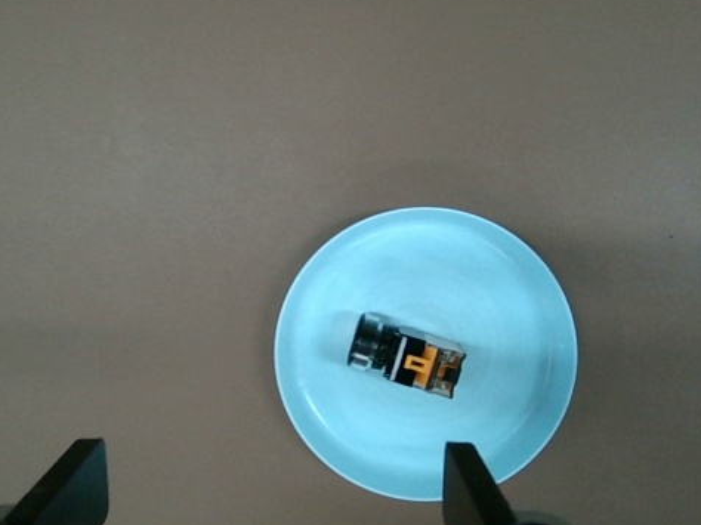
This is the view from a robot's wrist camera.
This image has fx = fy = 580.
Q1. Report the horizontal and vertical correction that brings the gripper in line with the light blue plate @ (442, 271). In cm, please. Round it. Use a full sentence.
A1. Getting the TCP in line with the light blue plate takes 9cm right and 3cm up.

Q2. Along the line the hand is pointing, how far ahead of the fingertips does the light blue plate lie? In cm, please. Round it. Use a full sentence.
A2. Along the gripper's pointing direction, the light blue plate lies ahead of the fingertips by 20cm.

